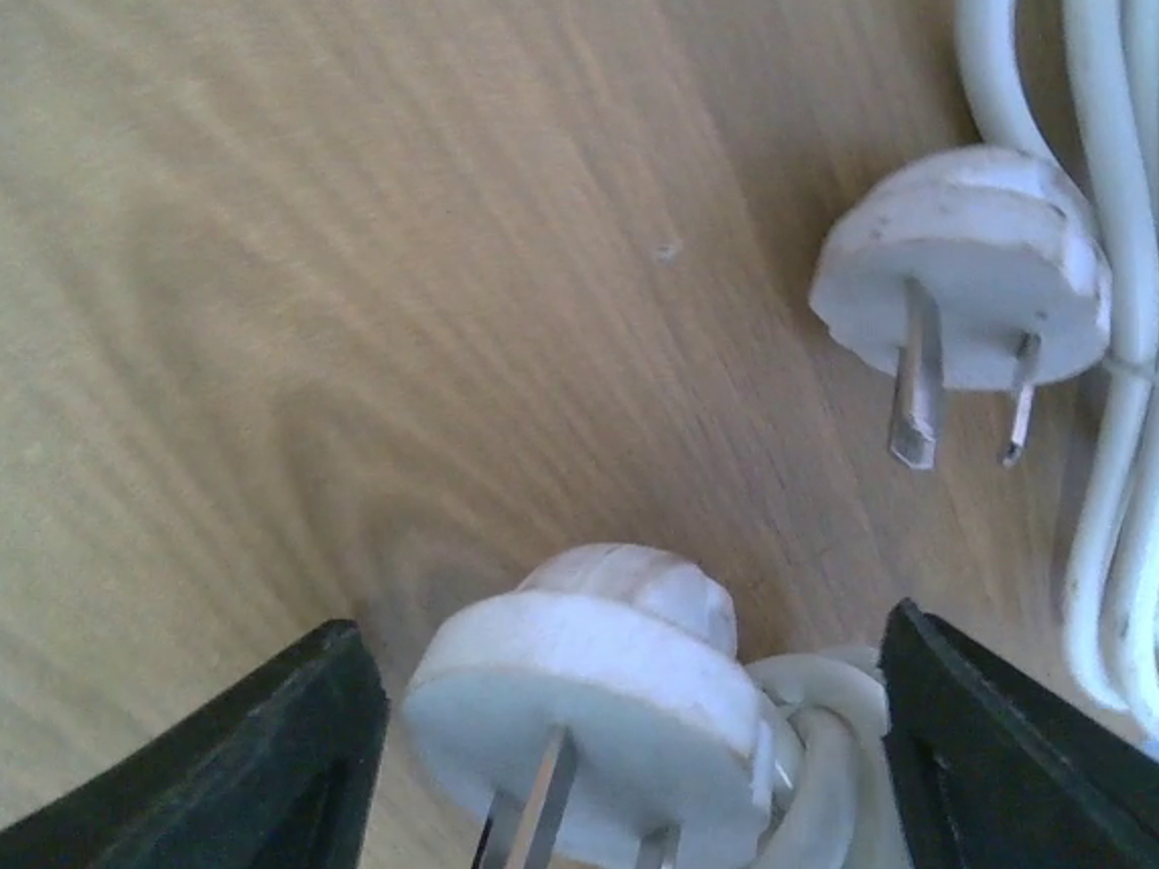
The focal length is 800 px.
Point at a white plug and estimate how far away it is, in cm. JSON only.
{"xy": [965, 281], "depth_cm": 9.0}
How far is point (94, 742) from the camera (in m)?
0.087
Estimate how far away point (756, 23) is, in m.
0.096
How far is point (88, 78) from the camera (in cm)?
6.9
